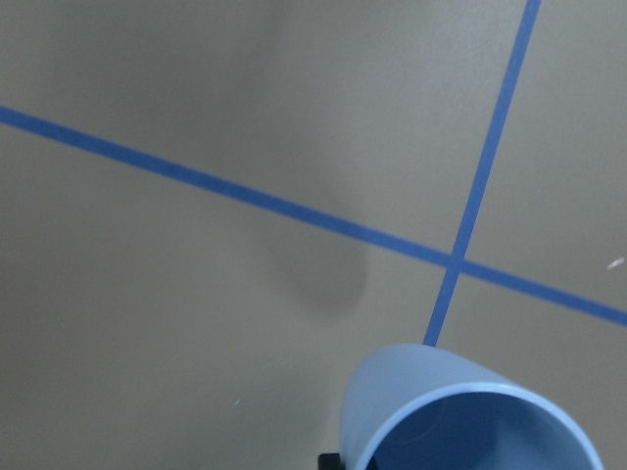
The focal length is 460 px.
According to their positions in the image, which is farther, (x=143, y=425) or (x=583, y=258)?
(x=583, y=258)

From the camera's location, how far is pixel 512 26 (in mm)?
320

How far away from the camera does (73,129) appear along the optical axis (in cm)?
28.7

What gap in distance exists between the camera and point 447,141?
1.044 feet

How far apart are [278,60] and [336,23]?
0.153ft

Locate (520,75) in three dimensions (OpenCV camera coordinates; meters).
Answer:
(0.147, -0.115, 0.323)

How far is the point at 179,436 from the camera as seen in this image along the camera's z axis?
304 mm

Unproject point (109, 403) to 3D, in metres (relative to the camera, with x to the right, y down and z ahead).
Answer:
(-0.134, 0.109, 0.298)

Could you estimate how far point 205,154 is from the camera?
0.298m

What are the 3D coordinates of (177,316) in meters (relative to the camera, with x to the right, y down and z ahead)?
(-0.090, 0.052, 0.301)

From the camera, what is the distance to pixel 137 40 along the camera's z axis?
28.9 cm

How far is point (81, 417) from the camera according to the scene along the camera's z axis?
29.6 centimetres

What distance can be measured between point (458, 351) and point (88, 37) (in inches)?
12.71

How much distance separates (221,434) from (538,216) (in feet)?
0.885

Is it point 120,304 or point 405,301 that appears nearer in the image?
point 120,304

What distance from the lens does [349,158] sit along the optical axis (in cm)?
31.0

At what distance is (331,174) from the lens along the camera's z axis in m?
0.309

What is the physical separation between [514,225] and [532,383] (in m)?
0.117

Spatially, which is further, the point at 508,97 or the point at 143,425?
the point at 508,97

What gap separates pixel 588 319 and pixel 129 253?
330 millimetres

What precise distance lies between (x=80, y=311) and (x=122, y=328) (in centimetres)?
2.8
